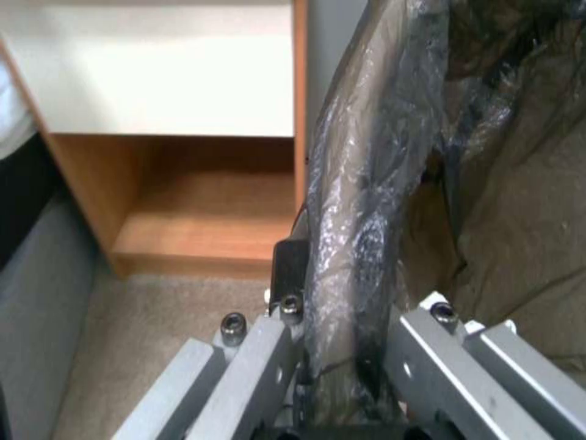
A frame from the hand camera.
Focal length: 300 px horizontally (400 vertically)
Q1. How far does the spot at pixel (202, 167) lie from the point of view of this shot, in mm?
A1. 722 mm

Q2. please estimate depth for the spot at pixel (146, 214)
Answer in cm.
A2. 63.3 cm

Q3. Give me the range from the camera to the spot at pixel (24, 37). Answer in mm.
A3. 326 mm

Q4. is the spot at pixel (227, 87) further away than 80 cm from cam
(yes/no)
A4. No

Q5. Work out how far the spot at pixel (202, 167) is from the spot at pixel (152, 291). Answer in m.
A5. 0.245 m

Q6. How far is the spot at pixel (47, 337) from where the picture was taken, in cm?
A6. 47.9 cm

